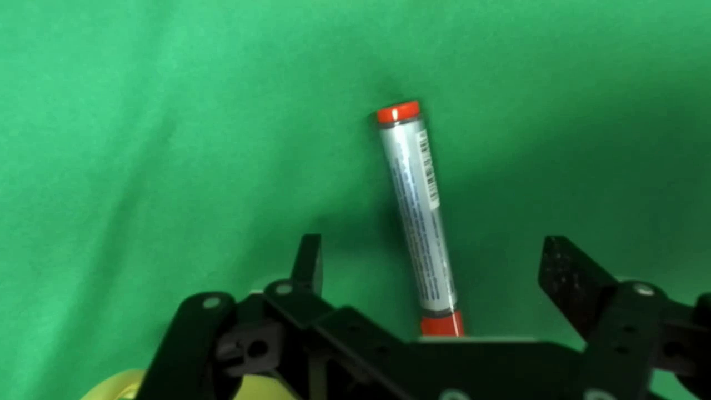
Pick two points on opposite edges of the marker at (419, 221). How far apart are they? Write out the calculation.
True size ≈ 1.6 cm
Edge pixels: (403, 225), (440, 217)
Apparent size = √((440 − 403)² + (225 − 217)²) = 38 px
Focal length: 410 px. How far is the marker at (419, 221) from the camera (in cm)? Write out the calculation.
Depth = focal length × true size / apparent size = 410 × 1.6 / 38 = 17.3 cm
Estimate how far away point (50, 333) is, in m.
0.177
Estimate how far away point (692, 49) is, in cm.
17.7
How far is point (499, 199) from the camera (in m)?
0.184
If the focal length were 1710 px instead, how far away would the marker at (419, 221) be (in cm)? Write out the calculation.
Depth = focal length × true size / apparent size = 1710 × 1.6 / 38 = 72.0 cm
